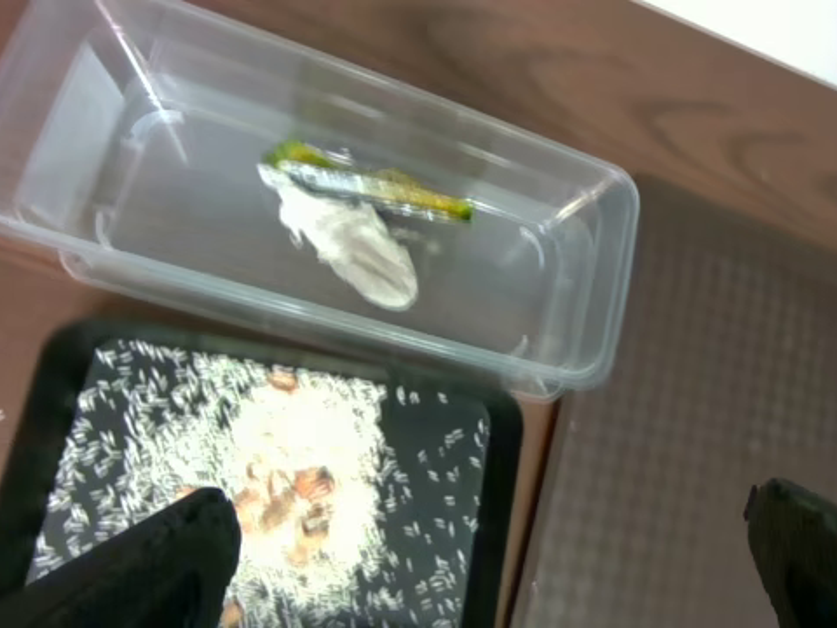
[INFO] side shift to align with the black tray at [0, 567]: 25.5 cm left
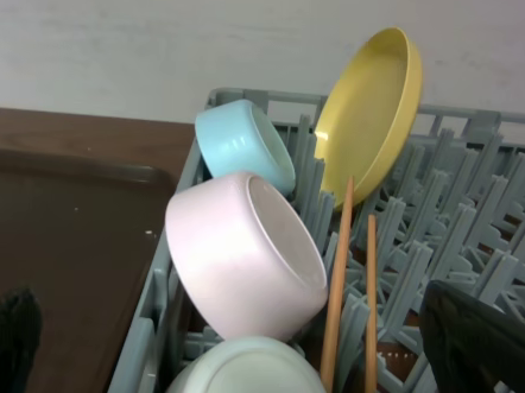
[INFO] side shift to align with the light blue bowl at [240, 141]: 1.4 cm right
